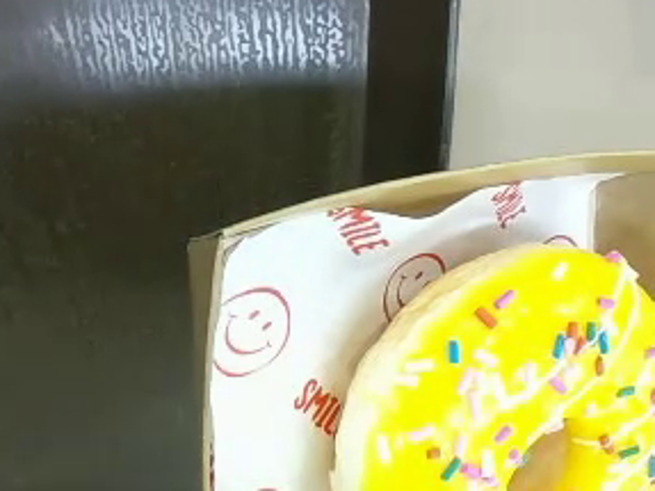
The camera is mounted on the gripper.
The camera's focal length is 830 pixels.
Which is further off, the surface at (62, 462) or the surface at (297, 311)?
Answer:
the surface at (62, 462)
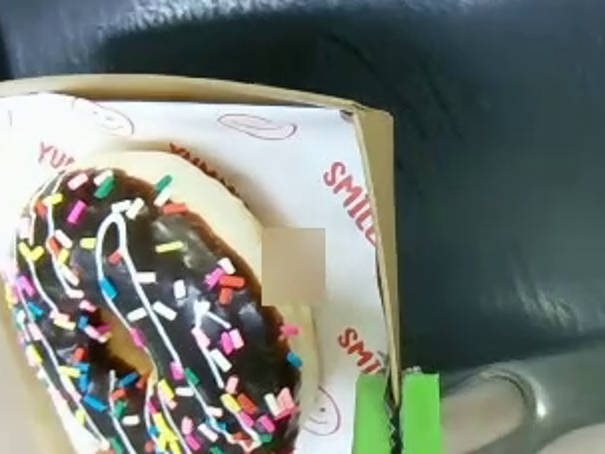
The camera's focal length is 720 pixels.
Which is further off, the surface at (414, 443) or the surface at (404, 55)?
Answer:
the surface at (404, 55)
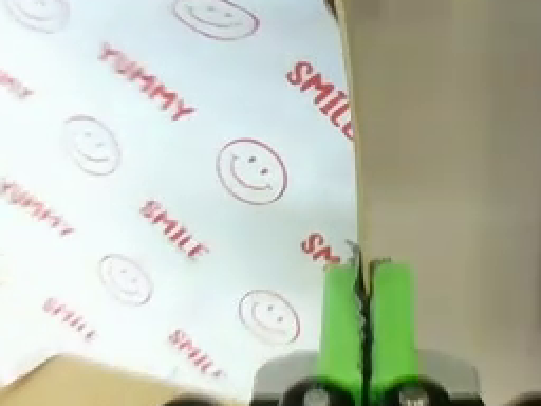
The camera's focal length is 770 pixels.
Which is further off, the surface at (125, 381) or the surface at (180, 47)?
Answer:
the surface at (125, 381)
